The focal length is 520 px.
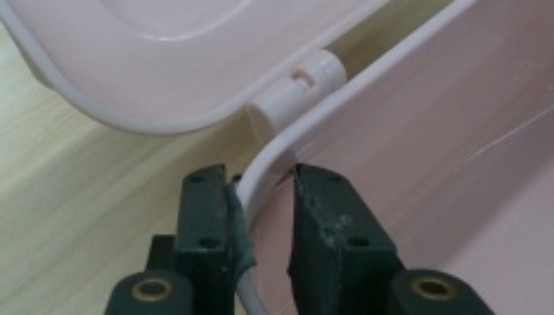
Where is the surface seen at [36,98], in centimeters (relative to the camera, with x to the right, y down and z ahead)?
(-12.7, -3.1, 26.0)

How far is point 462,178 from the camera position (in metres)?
0.236

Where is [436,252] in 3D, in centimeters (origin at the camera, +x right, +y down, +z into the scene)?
(6.5, 3.9, 22.0)

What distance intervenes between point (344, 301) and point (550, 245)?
0.180m

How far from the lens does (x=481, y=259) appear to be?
0.718 ft

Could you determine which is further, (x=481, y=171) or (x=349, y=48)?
(x=349, y=48)

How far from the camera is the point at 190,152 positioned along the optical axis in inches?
9.60

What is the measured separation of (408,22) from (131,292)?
10.00 inches

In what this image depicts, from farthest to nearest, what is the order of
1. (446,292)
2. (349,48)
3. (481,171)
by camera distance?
1. (349,48)
2. (481,171)
3. (446,292)

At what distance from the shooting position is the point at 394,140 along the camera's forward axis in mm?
171

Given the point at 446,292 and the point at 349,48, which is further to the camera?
the point at 349,48

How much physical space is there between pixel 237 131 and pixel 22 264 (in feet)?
0.380

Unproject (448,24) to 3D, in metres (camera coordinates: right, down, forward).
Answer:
(0.039, -0.031, 0.125)

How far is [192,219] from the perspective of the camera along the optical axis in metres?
0.083

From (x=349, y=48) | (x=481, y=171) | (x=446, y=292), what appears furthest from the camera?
(x=349, y=48)

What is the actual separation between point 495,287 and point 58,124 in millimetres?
213

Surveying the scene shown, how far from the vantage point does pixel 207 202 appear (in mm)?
89

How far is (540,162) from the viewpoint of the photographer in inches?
9.51

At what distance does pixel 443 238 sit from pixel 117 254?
13.9 cm

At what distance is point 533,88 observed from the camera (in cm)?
24.9

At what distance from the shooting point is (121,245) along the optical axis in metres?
0.219
